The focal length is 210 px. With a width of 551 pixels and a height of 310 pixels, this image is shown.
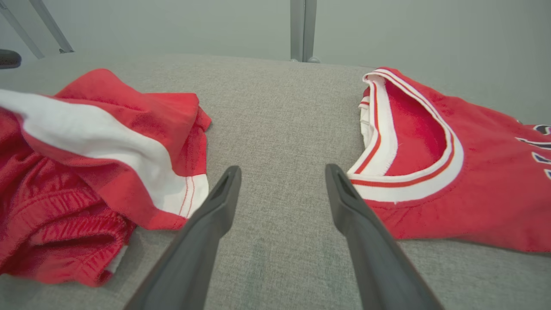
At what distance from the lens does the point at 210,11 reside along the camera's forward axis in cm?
61.4

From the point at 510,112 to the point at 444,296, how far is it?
260mm

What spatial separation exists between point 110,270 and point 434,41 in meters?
0.75

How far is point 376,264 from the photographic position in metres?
0.06

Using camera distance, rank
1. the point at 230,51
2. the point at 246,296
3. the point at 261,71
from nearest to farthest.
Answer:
1. the point at 246,296
2. the point at 261,71
3. the point at 230,51

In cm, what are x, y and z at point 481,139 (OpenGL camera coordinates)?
(17.4, 1.2, -17.2)

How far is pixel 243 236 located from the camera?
150 millimetres

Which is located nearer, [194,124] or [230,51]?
[194,124]

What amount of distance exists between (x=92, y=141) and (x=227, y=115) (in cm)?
13.7

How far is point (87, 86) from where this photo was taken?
15.5cm

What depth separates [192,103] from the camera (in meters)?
0.21

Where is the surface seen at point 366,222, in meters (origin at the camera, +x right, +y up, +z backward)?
(0.031, -0.024, -0.073)

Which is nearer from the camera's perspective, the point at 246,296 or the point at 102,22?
the point at 246,296

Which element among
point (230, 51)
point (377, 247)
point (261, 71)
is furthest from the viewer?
point (230, 51)

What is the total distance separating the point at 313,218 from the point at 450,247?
93mm

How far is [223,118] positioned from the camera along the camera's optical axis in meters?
0.24

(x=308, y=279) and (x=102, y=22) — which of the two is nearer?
(x=308, y=279)

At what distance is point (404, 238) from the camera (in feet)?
0.46

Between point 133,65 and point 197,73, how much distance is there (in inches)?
5.71

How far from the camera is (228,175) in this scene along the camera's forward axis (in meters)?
0.10

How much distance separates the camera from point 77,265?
0.12 m

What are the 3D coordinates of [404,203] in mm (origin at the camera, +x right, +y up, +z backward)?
(85, -33, -138)

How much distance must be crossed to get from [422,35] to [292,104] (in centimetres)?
51.6
